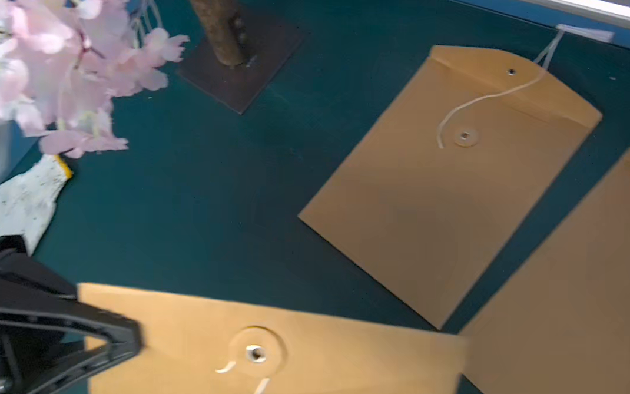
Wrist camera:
> Depth of the spot at <181, 322> from the viewer, in centimetres?
17.1 cm.
> How far off is the spot at <381, 305> from the spot at <543, 258>, in centimetres?
14.5 cm.
> Calculate the distance from the spot at <181, 322> to the spot at <556, 137>. Answer in centimetres.
42.1 cm.
> Give the depth of the spot at <543, 258> relative to the camera. Answer in centimetres.
41.0 cm.
> What's the camera depth reading for the spot at <112, 357>, in centimetres?
16.9 cm.
> How far does the spot at <381, 305> lie from the point of view of this shot, in centimetres?
41.1 cm.
